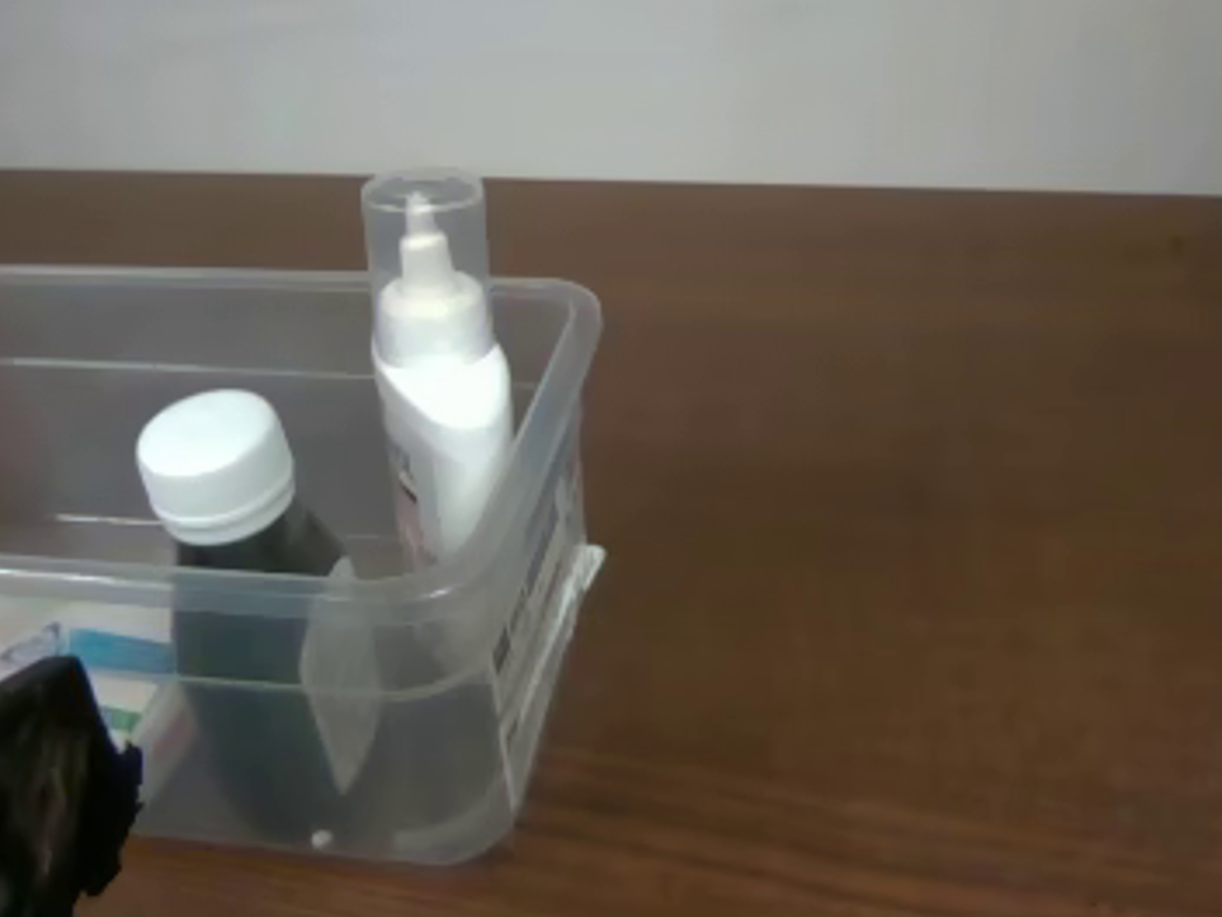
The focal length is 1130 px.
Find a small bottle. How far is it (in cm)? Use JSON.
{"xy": [216, 467], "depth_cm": 23.4}
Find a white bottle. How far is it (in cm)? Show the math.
Position in the image: (439, 362)
Endpoints: (378, 386), (505, 365)
Size in pixels = √((505 - 378)² + (386 - 365)²) = 129 px
True size ≈ 3.2 cm
Distance = focal length · true size / size in pixels = 1130 · 3.2 / 129 = 28.0 cm
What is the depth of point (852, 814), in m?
0.280
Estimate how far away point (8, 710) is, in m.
0.082
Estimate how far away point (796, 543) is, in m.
0.367
